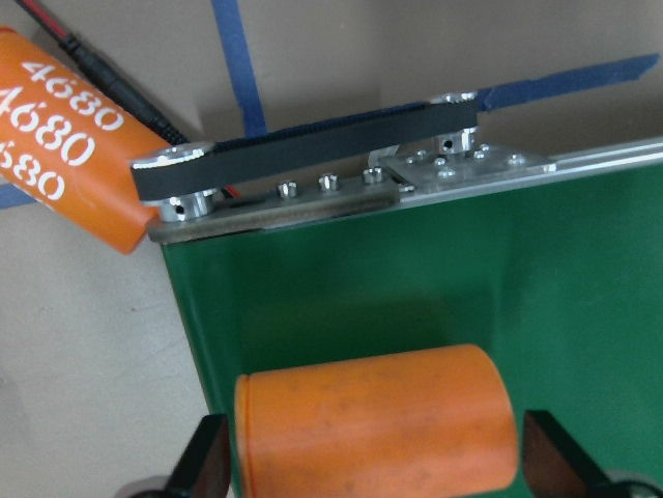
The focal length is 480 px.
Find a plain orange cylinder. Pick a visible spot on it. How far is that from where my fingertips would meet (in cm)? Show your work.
Where the fingertips would meet: at (371, 423), depth ≈ 16.0 cm
Plain orange cylinder: at (412, 424), depth ≈ 14.5 cm
Forward = object depth - fingertip depth = 14.5 - 16.0 = -1.5 cm
Right of the fingertips ≈ 1.1 cm
Down from the fingertips ≈ -0.5 cm
Total distance = √(forward² + right² + down²) = √((-1.5)² + 1.1² + (-0.5)²) = 1.9 cm
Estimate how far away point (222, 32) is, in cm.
19.7
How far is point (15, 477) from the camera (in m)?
0.256
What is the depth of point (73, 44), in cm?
18.9
